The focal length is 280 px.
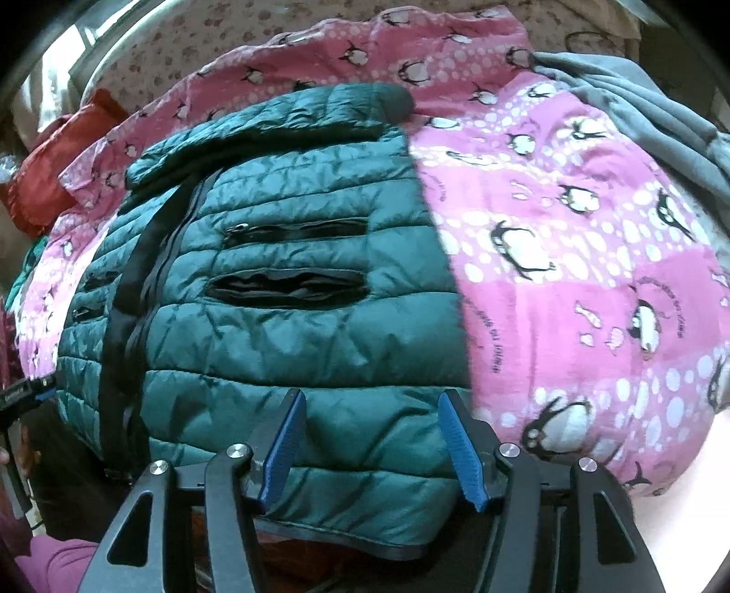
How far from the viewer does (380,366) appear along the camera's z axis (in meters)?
0.131

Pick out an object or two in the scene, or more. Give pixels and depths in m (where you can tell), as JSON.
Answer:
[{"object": "beige spotted cloth", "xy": [183, 50]}, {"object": "grey garment", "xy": [639, 114]}, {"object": "blanket", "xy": [570, 274], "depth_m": 0.164}]

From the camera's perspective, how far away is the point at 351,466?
0.399 ft

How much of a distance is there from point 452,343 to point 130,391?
21.4cm

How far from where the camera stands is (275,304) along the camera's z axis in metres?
0.153

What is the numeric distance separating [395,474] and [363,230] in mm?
139

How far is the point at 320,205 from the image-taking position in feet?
0.604

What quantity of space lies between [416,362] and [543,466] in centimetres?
7.4

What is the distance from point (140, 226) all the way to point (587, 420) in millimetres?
442

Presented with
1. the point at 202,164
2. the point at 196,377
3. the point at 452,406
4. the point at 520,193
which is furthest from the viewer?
the point at 202,164

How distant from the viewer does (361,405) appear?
127 millimetres

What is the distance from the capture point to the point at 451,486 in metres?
0.110

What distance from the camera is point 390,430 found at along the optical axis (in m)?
0.121

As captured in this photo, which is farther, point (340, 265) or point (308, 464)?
point (340, 265)

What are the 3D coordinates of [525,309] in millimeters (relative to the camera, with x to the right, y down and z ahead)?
(101, -9, 160)

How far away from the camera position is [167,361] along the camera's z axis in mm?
148

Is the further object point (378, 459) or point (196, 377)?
point (196, 377)

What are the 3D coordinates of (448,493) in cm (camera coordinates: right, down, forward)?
(3.7, 7.9, 10.9)
